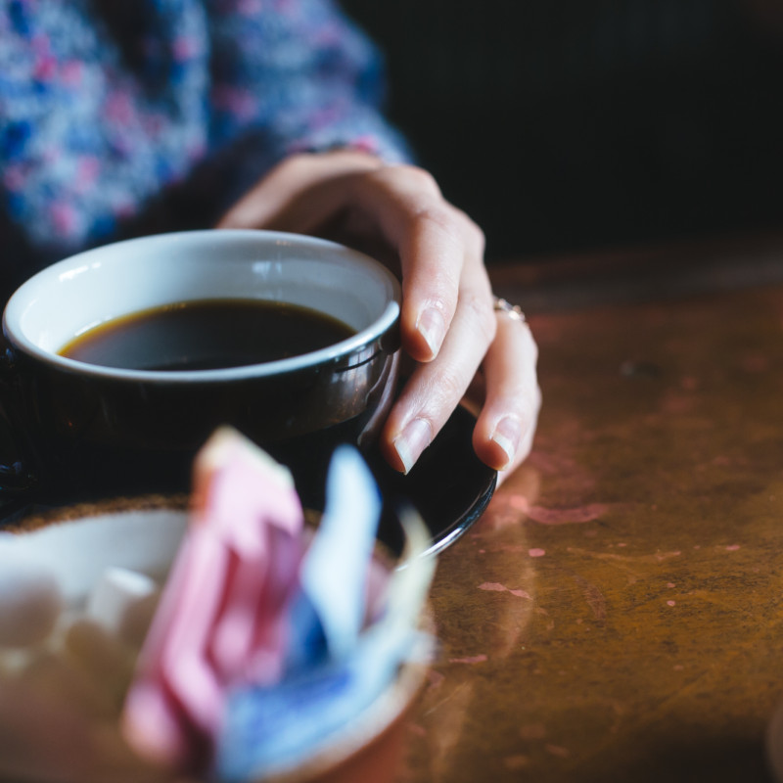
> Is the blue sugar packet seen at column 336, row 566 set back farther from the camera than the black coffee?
No
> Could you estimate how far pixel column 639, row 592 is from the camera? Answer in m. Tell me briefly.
About 0.316 m from the camera.
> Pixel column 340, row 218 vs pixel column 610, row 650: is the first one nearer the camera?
No
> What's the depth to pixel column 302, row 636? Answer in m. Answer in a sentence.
The depth is 0.210 m.
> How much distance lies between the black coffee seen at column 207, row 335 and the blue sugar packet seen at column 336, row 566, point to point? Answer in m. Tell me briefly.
Looks like 0.146 m.
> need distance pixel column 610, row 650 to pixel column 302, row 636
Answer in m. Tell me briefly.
About 0.112 m apart.
